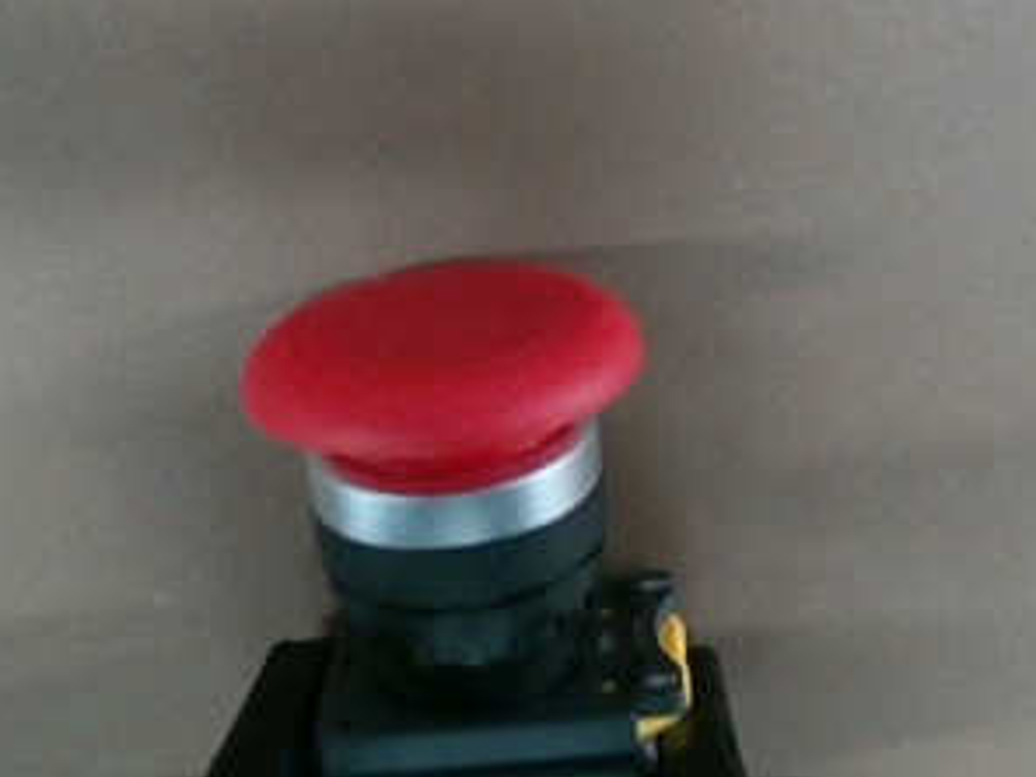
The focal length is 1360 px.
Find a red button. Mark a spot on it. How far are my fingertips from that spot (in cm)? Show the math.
Where the fingertips would meet: at (492, 715), depth ≈ 16.4 cm
Red button: at (439, 376), depth ≈ 12.7 cm
Forward = object depth - fingertip depth = 12.7 - 16.4 = -3.7 cm
Right of the fingertips ≈ -0.3 cm
Down from the fingertips ≈ -4.5 cm
Straight-line distance = √(forward² + right² + down²) = √((-3.7)² + (-0.3)² + (-4.5)²) = 5.8 cm
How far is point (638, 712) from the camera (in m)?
0.134
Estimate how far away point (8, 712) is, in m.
0.163
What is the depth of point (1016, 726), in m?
0.165
